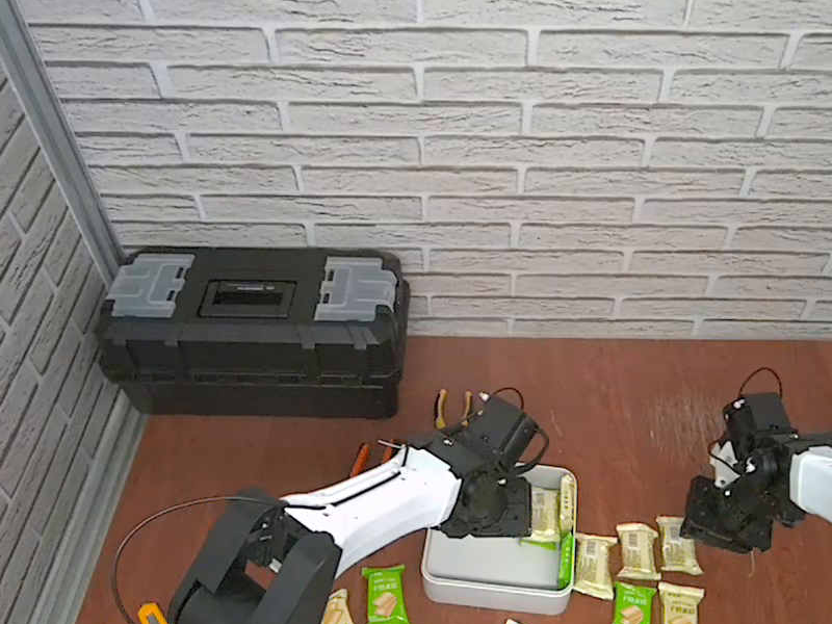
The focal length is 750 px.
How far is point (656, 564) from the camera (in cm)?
96.4
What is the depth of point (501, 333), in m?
1.26
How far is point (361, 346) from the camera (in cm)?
99.4
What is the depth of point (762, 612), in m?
0.94
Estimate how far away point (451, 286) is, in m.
1.19
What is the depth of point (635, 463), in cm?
108.0
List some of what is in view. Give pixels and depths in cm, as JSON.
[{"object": "black toolbox", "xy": [276, 333], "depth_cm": 99.7}]
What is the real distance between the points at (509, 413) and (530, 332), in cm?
50.8
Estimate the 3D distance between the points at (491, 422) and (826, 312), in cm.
74.3
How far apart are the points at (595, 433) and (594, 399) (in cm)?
6.5
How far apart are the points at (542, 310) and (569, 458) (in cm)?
26.8
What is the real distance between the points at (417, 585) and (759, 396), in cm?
45.9
